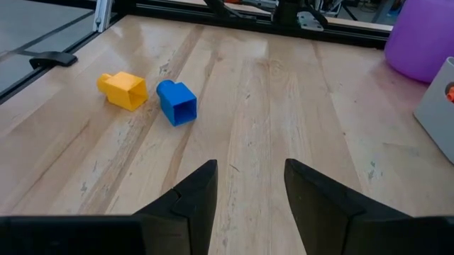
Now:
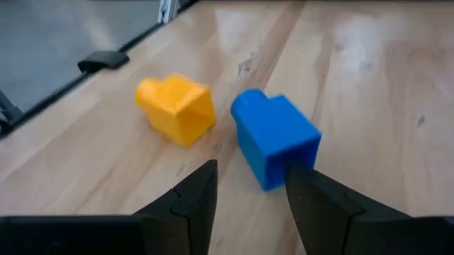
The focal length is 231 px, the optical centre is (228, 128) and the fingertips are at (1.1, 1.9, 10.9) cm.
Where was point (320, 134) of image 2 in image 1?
[196, 98]
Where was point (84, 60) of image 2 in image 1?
[37, 58]
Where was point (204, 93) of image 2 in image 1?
[142, 82]
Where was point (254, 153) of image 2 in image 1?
[168, 108]
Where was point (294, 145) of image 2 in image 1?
[184, 101]
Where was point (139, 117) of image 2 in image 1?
[98, 97]
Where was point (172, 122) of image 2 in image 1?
[125, 95]
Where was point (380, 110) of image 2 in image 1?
[232, 92]
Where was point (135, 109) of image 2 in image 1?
[95, 92]
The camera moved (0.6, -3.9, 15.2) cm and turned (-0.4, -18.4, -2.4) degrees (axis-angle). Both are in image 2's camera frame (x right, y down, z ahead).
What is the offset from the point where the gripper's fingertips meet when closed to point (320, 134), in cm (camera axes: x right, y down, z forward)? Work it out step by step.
Same point in image 1: (196, 98)
Lens distortion: small
Without the rotation = (196, 98) rotated by (0.4, 18.4, 2.4) degrees = (272, 96)
Disparity in x = 272 - 320 = -48 px
Pixels from centre = 272 - 228 = 44 px
Depth = (focal length · move right - pixels from centre · move ahead) / disparity = (231 · 0.6 - 44 · 15.2) / (-48) = (138.6 - 668.8) / (-48) = -530.2 / (-48) = 11.0 cm
Right of the camera = (x - centre x) · depth / focal length = (320 - 228) · 11.0 / 231 = 4.4 cm
Down from the camera = (y - centre y) · depth / focal length = (134 - 128) · 11.0 / 231 = 0.3 cm
From the fingertips = (right, down, depth) - fingertips = (4.4, 0.3, 11.0) - (1.1, 1.9, 10.9) = (3.3, -1.6, 0.1) cm
Between the fingers? maybe
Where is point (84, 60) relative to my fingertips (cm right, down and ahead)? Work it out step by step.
Same point in image 1: (37, 58)
Lens distortion: small
Without the rotation = (37, 58) rotated by (0.4, 18.4, 2.4) degrees = (141, 63)
Disparity in x = 141 - 84 = 57 px
Pixels from centre = 141 - 228 = -87 px
Depth = (focal length · move right - pixels from centre · move ahead) / disparity = (231 · 0.6 - (-87) · 15.2) / 57 = (138.6 - (-1322.4)) / 57 = 1461 / 57 = 25.6 cm
Right of the camera ≈ -16.1 cm
Down from the camera ≈ -7.7 cm
From the fingertips = (right, down, depth) - fingertips = (-16.1, -7.7, 25.6) - (1.1, 1.9, 10.9) = (-17.2, -9.6, 14.7) cm
Between the fingers? no
